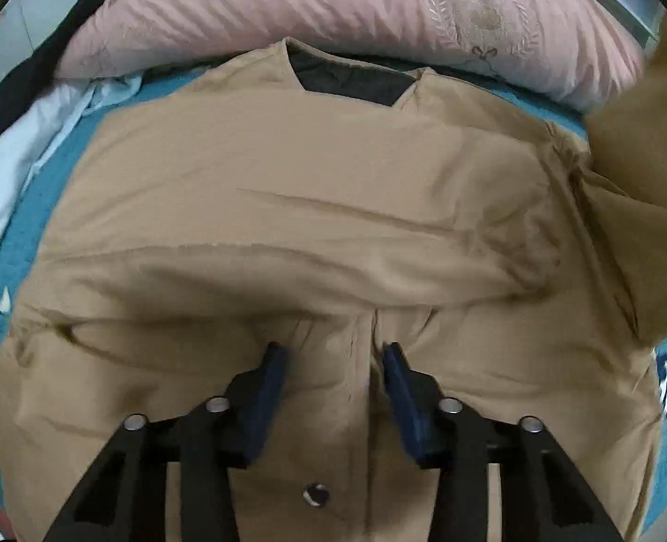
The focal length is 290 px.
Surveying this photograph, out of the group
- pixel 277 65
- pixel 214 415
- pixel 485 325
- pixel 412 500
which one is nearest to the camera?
pixel 214 415

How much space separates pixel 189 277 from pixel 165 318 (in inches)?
0.99

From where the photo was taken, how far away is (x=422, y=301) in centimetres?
13.0

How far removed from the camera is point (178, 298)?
12.3 centimetres

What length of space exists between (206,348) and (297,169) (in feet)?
0.330

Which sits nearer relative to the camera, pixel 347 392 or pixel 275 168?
pixel 347 392

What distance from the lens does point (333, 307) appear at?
0.420ft

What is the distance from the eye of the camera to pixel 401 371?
0.095 meters

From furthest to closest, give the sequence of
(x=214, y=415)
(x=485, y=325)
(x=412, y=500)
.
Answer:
(x=485, y=325) > (x=412, y=500) > (x=214, y=415)

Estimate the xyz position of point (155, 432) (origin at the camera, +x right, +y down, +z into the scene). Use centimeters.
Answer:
(-5.4, 4.8, 6.5)

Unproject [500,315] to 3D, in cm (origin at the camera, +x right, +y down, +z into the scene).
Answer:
(8.9, 2.3, 13.3)

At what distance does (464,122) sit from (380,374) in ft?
0.658

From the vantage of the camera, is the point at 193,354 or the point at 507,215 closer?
the point at 193,354

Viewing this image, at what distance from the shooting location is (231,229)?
132 millimetres

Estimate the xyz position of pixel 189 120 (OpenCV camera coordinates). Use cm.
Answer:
(-9.9, -10.6, 16.0)

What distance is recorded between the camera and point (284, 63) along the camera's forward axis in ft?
0.617

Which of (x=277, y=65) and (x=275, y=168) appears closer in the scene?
(x=275, y=168)

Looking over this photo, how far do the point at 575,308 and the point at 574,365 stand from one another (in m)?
0.037

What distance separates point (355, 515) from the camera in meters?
0.093

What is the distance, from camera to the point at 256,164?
14.6cm

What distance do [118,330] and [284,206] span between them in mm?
110

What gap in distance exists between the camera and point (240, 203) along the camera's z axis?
13.7cm

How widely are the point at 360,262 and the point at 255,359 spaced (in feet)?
0.205
